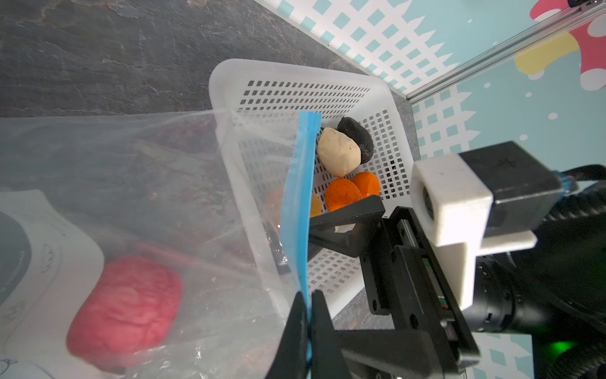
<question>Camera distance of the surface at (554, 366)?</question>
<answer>about 15.1 cm</answer>
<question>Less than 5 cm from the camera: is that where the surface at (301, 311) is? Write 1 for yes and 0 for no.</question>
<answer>0</answer>
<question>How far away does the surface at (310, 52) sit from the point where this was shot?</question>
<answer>about 44.4 cm</answer>
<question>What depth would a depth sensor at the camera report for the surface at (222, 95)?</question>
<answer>about 19.5 cm</answer>
